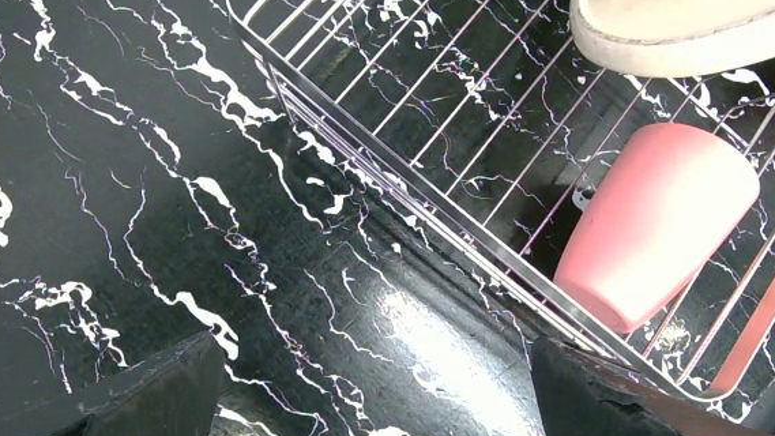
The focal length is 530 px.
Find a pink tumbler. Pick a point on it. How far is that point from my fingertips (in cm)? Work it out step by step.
Where the fingertips would meet: at (379, 350), depth ≈ 14.9 cm
Pink tumbler: at (678, 187), depth ≈ 28.0 cm
Ahead = object depth − fingertip depth = 28.0 − 14.9 = 13.1 cm
Right of the fingertips ≈ 15.7 cm
Down from the fingertips ≈ -6.9 cm
Straight-line distance = √(ahead² + right² + down²) = √(13.1² + 15.7² + (-6.9)²) = 21.6 cm
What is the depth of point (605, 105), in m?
0.388
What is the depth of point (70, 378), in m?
0.307
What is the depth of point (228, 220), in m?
0.333
